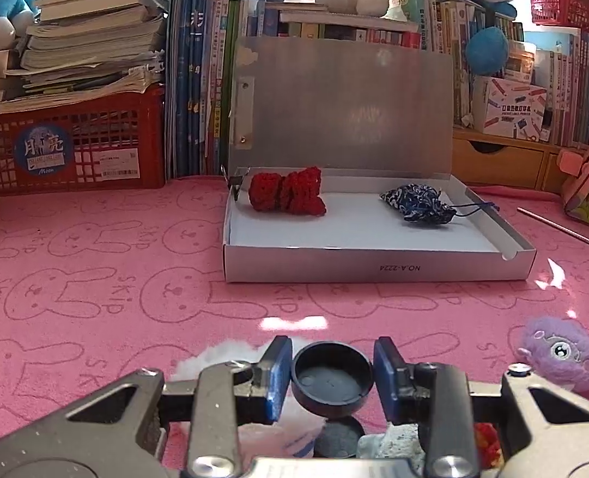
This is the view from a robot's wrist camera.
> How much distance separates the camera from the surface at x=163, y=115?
approximately 51.8 cm
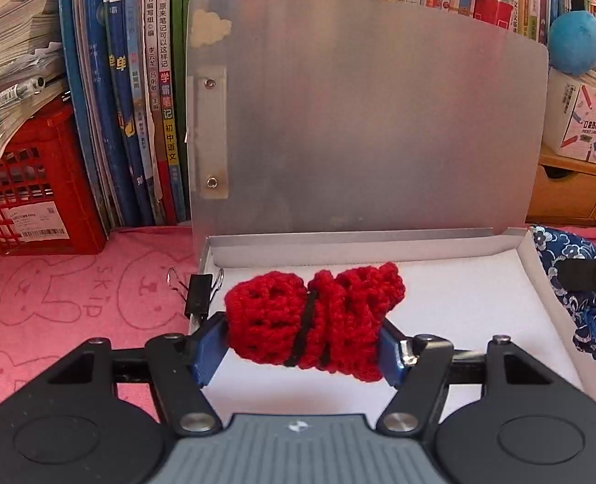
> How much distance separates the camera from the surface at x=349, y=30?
approximately 21.6 cm
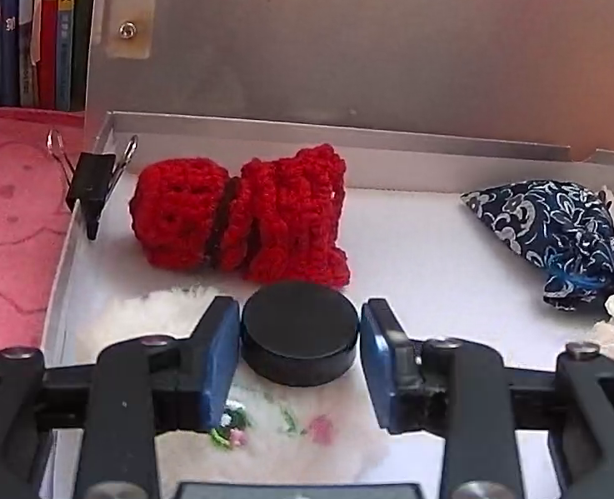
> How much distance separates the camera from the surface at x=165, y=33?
approximately 28.0 cm
